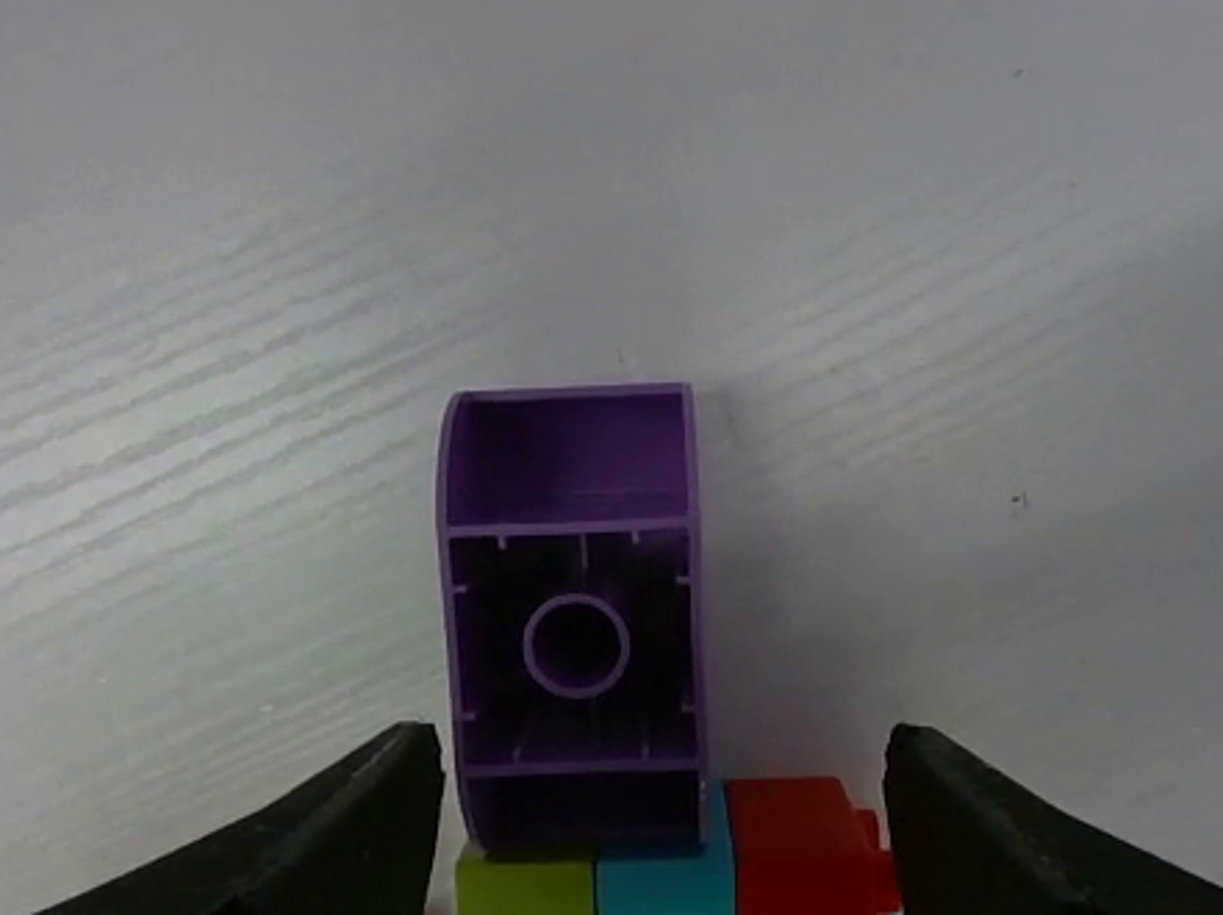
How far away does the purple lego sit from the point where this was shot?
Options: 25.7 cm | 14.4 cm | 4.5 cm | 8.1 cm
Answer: 14.4 cm
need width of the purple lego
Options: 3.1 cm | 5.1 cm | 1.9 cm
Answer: 3.1 cm
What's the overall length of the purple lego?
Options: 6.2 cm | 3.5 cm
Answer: 6.2 cm
